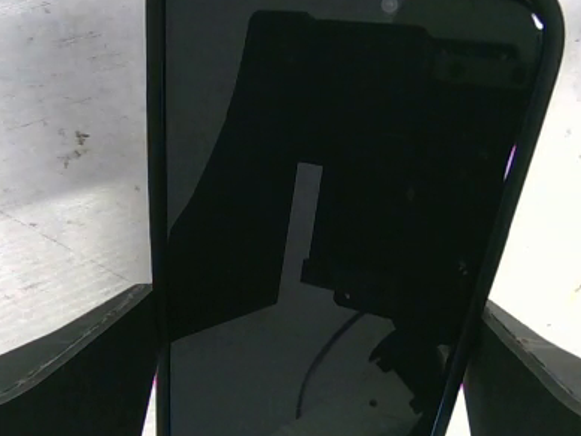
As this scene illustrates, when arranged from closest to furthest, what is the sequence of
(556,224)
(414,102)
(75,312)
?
(414,102)
(75,312)
(556,224)

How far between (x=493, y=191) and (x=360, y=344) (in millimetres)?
45

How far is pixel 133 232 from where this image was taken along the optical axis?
0.640 feet

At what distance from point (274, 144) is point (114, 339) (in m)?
0.050

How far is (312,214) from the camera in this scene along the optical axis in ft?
0.394

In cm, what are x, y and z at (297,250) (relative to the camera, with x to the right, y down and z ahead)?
(0.2, 0.7, 12.4)

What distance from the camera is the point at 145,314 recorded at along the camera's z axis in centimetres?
13.6

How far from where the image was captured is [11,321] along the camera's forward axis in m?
0.194

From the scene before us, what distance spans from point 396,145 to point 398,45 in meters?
0.018

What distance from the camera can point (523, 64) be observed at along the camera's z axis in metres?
0.102

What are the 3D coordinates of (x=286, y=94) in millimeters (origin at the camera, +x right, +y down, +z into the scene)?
(-1, -23, 112)

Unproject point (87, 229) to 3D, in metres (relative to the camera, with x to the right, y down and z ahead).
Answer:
(-0.064, 0.004, 0.189)

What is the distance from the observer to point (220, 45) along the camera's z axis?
110mm

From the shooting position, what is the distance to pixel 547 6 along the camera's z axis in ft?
0.324

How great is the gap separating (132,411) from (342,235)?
0.194 ft

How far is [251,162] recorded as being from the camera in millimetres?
118

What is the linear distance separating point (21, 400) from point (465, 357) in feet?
0.294

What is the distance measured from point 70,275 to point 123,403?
83 mm

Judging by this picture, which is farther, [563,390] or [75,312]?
[75,312]

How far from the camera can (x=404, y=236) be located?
11.9cm

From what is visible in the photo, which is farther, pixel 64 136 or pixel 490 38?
pixel 64 136

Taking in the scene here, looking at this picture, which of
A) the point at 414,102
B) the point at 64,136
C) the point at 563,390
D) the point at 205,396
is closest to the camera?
the point at 563,390
